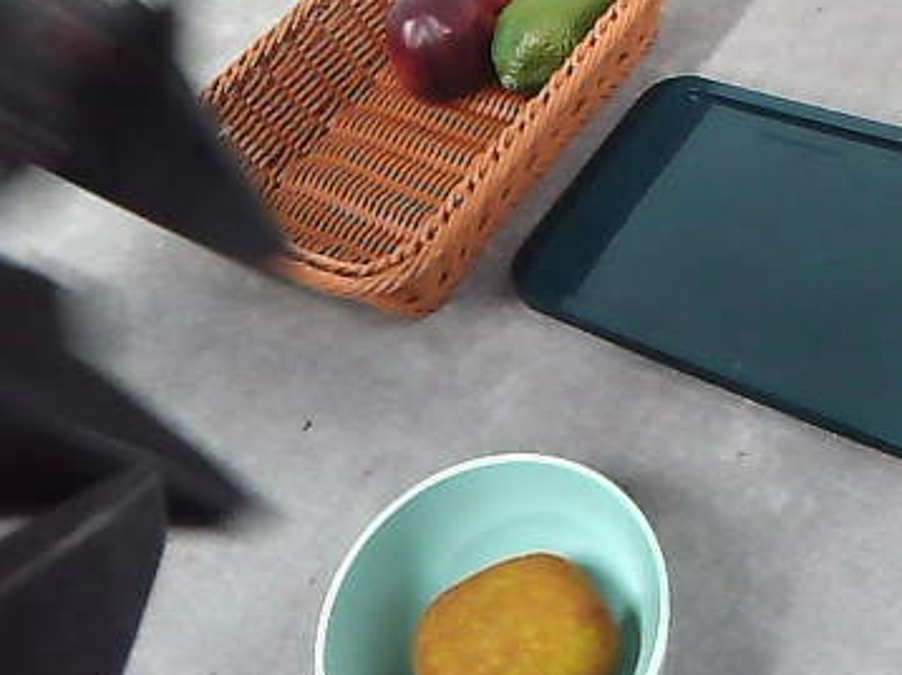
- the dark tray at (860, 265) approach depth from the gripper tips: 357 mm.
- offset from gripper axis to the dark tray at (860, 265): 124 mm right, 126 mm down.
